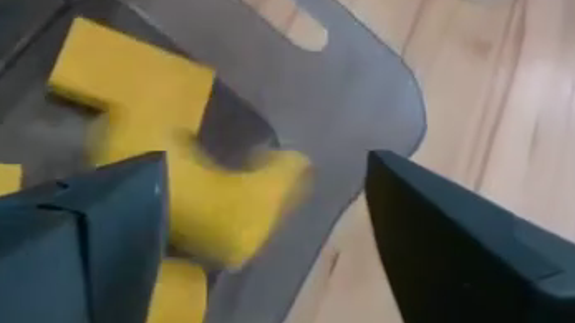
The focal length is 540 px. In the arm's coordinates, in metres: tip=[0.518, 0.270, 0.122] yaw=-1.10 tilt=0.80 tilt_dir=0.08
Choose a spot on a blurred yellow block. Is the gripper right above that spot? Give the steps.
Blurred yellow block: pixel (241, 199)
Where the gripper would land: (140, 233)
Error right in the picture ≈ 0.024 m
Error up in the picture ≈ 0.008 m
Picture right, in the arm's axes = (cos(yaw), sin(yaw)) = (cos(-1.10), sin(-1.10)) = (0.454, -0.891)
Picture up, in the arm's axes = (-sin(yaw), cos(yaw)) = (0.891, 0.454)
Move = error right * picture right + error up * picture up = 0.024 * (0.454, -0.891) + 0.008 * (0.891, 0.454) = (0.018, -0.018) m
Target = tip + move = (0.518, 0.270) + (0.018, -0.018) = (0.536, 0.252) m
Distance to move = sqrt(0.018^2 + (-0.018)^2) = 0.025 m
Lined up (within 0.02 m)? 0.025 >= 0.02, so no
